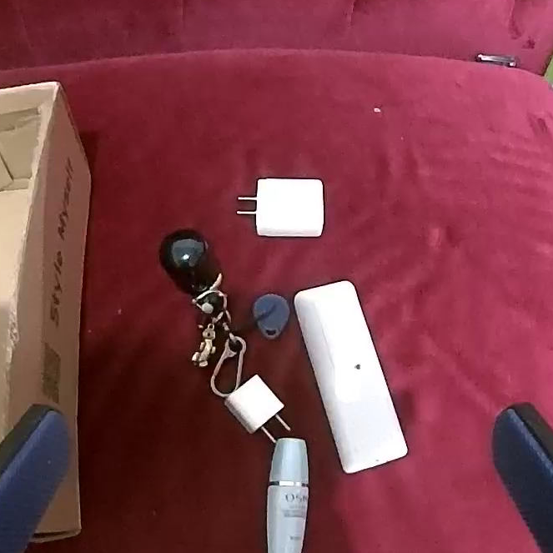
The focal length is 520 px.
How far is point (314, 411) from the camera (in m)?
0.35
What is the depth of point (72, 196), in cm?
36.0
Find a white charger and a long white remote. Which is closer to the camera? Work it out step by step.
White charger: at (287, 206), depth: about 38.7 cm
Long white remote: at (361, 413), depth: about 33.7 cm
Compare the depths: 33.7 < 38.7
Answer: long white remote
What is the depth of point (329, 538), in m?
0.30
